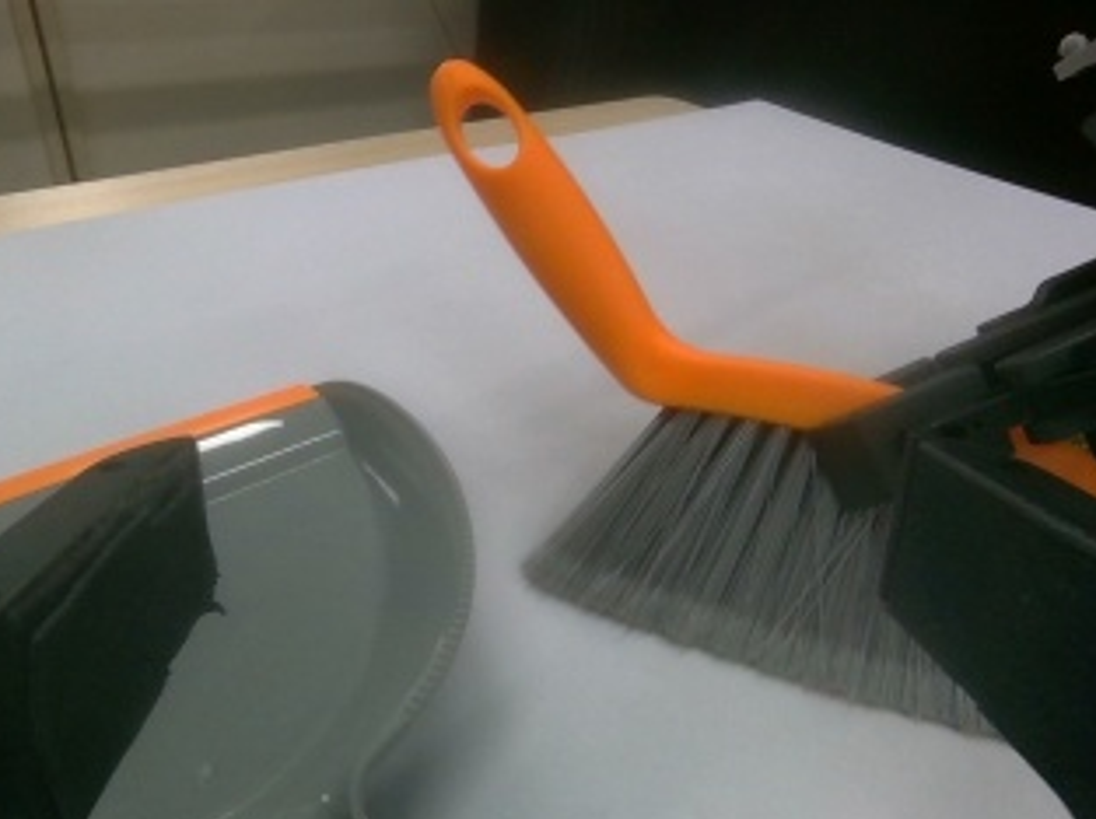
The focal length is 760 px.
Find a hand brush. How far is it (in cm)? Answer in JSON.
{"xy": [712, 551], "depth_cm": 20.6}
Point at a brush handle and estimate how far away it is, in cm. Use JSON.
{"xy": [674, 376], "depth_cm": 20.2}
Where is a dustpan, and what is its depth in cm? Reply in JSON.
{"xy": [306, 670], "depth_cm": 18.5}
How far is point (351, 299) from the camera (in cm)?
32.8
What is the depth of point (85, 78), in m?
1.274
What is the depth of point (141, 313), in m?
0.305
